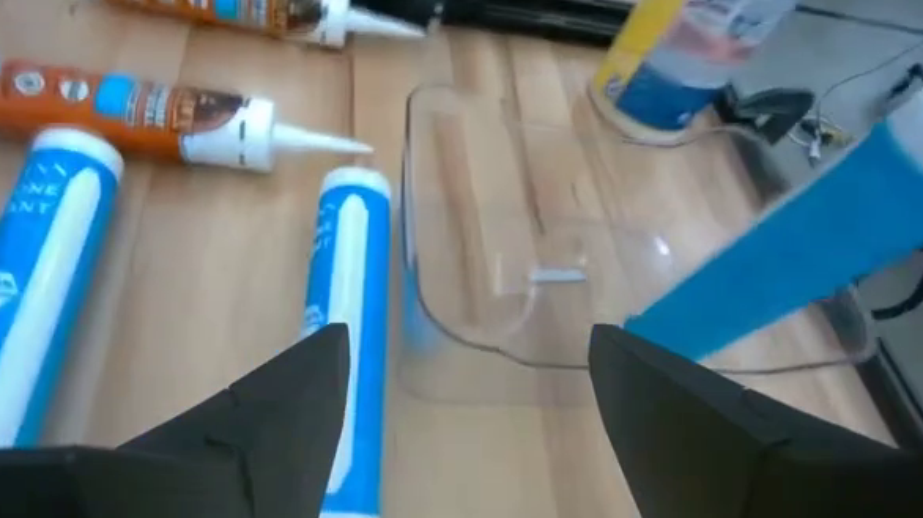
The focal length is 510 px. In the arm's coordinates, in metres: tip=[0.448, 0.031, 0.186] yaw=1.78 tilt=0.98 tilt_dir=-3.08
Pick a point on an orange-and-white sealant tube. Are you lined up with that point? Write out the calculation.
Orange-and-white sealant tube: pixel (180, 123)
Going straight down, the gripper lands at: (376, 484)
Offset right in the picture ~ -0.136 m
Offset up in the picture ~ 0.205 m
Picture right, in the arm's axes = (cos(yaw), sin(yaw)) = (cos(1.78), sin(1.78)) = (-0.208, 0.978)
Picture up, in the arm's axes = (-sin(yaw), cos(yaw)) = (-0.978, -0.208)
Move = offset right * picture right + offset up * picture up = -0.136 * (-0.208, 0.978) + 0.205 * (-0.978, -0.208) = (-0.172, -0.176) m
Goal = tip + move = (0.448, 0.031) + (-0.172, -0.176) = (0.276, -0.145) m
Length of the move = sqrt((-0.172)**2 + (-0.176)**2) = 0.246 m
Lined up (within 0.02 m)? 0.246 >= 0.02, so no
